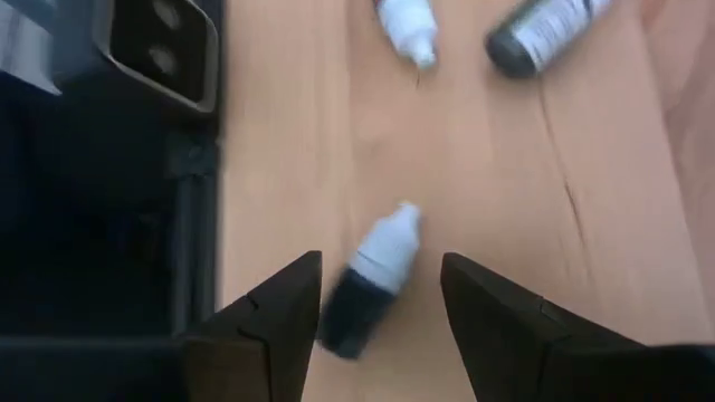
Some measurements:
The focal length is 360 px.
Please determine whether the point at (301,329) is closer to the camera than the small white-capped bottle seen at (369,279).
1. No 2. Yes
2.
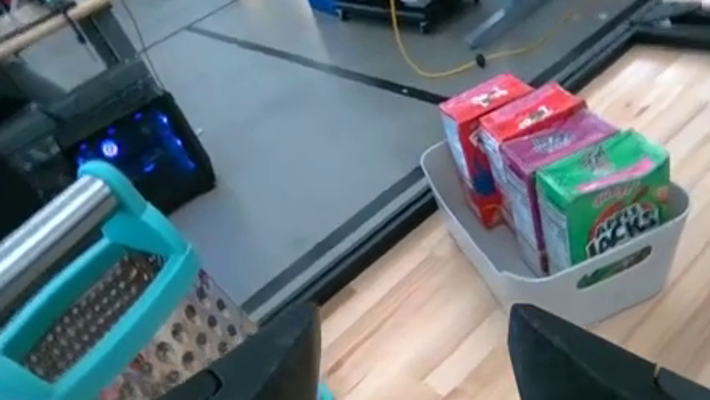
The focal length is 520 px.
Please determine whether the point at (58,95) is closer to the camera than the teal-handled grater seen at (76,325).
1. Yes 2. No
2.
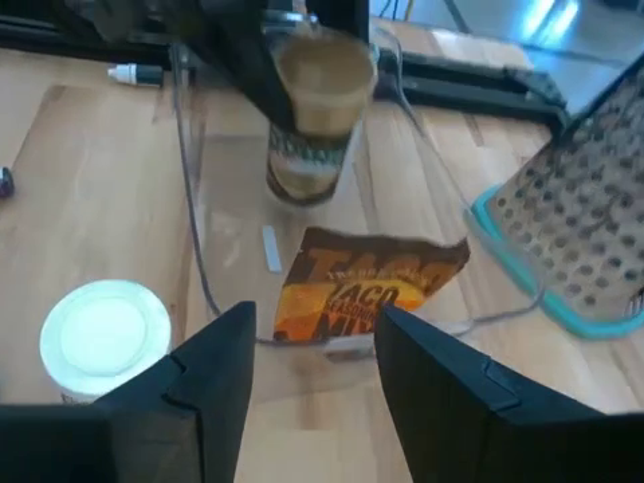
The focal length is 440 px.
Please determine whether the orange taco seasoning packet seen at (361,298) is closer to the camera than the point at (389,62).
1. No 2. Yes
2.
